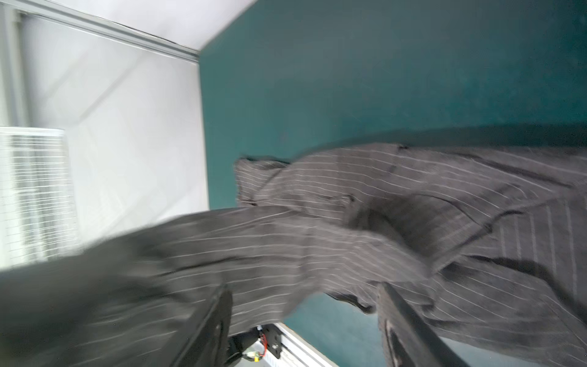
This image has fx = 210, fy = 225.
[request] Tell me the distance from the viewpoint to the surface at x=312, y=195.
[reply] 36.6 centimeters, roughly.
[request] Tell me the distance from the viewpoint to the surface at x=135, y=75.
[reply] 59.6 centimeters, roughly.
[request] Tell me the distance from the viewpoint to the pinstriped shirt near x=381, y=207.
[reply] 30.2 centimeters, roughly.
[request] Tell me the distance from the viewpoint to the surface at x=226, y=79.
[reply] 58.7 centimeters, roughly.
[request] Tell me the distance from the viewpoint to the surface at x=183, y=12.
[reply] 54.3 centimeters, roughly.
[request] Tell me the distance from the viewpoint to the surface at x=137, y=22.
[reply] 55.9 centimeters, roughly.
